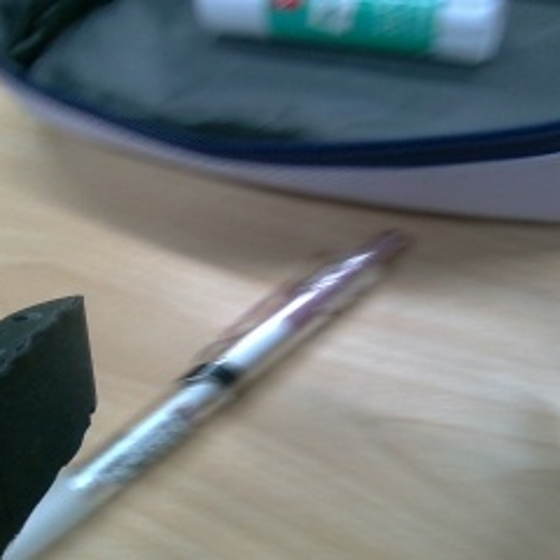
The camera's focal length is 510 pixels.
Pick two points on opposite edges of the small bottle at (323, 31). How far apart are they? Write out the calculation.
Actual size ~ 9.7 cm
Opposite edges: (213, 31), (502, 31)
Size in pixels = 502 - 213 = 289 px
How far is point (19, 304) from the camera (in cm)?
15.0
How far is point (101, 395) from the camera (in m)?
0.131
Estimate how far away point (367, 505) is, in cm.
10.8
